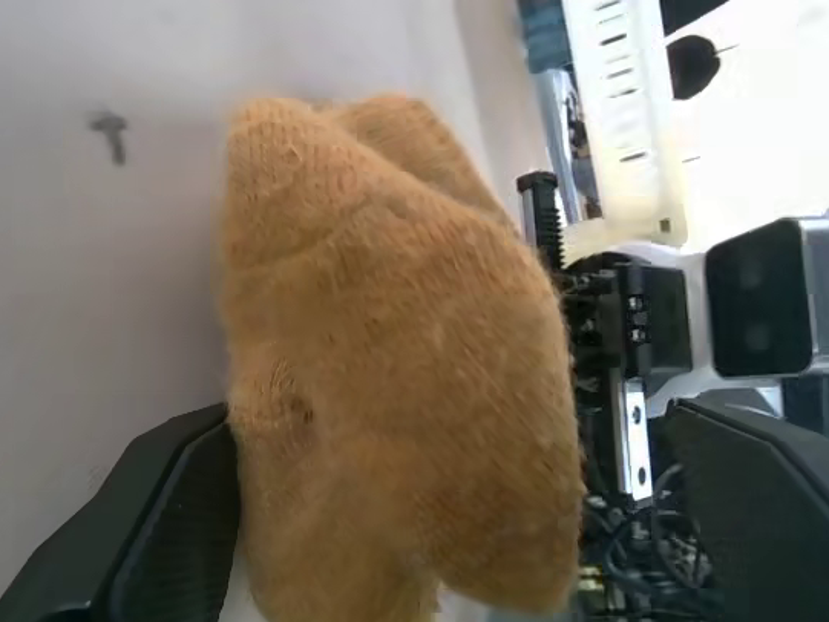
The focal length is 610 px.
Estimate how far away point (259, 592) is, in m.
0.091
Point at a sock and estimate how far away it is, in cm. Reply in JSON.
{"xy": [393, 415], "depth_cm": 7.4}
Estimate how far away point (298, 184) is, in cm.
8.2
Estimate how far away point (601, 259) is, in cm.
20.2
